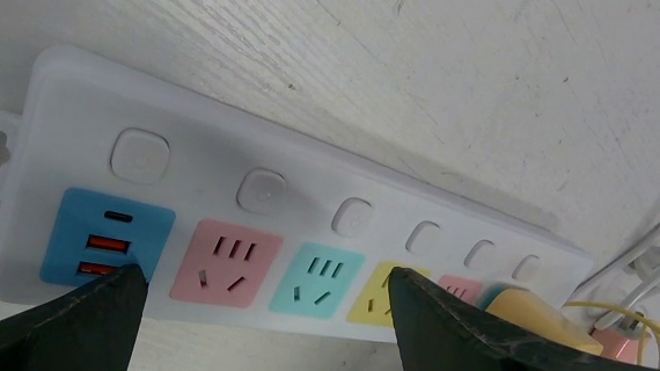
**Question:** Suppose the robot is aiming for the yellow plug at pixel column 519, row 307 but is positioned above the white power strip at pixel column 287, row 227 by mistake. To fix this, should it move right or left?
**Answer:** Right

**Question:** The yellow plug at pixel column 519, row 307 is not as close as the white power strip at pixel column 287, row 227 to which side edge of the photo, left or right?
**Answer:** Left

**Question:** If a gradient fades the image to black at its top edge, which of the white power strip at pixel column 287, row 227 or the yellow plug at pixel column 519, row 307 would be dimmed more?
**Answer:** The white power strip

